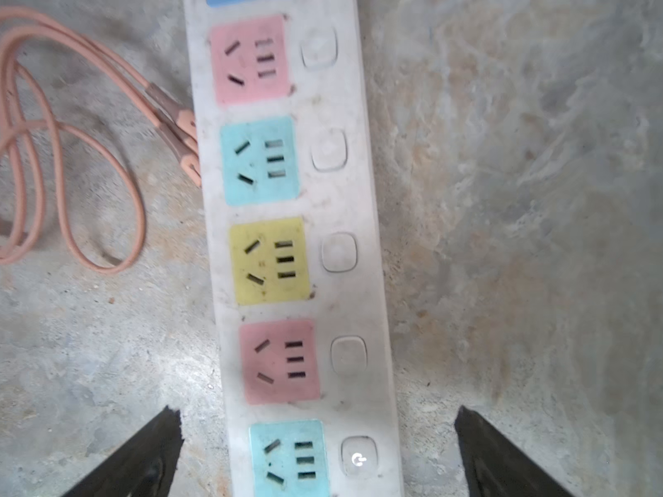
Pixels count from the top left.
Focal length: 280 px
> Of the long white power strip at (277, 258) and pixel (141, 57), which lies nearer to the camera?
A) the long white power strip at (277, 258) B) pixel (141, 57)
A
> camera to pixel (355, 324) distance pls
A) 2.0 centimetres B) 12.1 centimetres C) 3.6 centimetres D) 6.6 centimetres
B
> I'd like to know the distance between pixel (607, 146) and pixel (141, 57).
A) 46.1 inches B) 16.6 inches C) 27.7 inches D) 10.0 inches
D
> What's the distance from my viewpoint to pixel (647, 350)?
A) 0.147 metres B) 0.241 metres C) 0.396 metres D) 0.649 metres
A
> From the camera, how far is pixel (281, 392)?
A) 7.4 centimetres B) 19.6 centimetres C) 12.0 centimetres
C
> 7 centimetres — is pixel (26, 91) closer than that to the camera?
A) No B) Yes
A
